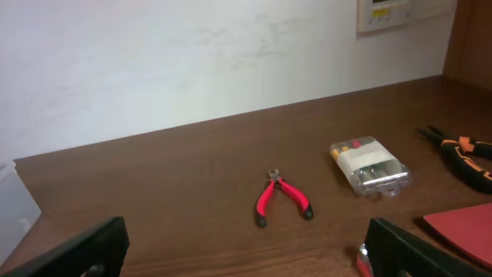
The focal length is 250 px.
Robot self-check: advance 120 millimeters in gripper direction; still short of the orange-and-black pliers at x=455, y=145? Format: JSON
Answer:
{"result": true}
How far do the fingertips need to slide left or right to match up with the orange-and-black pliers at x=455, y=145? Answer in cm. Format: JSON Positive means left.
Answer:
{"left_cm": -30.2}
